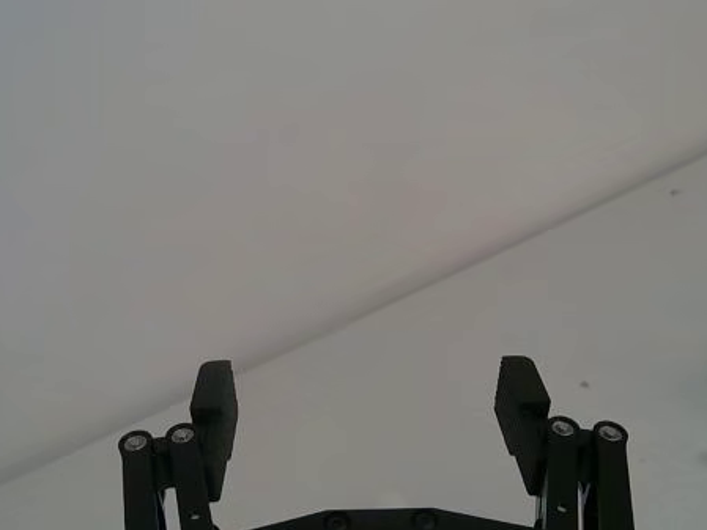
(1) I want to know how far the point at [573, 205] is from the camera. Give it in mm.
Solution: About 570 mm from the camera.
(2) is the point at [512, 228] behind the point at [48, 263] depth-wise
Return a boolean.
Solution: true
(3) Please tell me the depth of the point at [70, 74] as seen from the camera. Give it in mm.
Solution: About 312 mm from the camera.
